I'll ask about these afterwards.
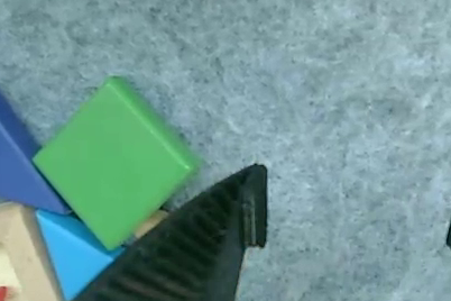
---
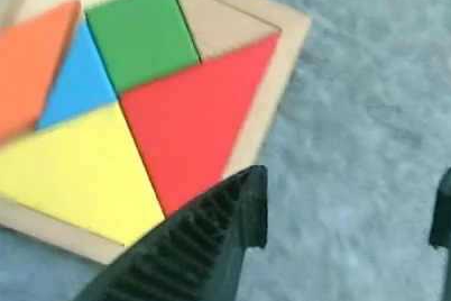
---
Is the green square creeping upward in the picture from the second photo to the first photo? no
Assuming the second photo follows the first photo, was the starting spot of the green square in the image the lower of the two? yes
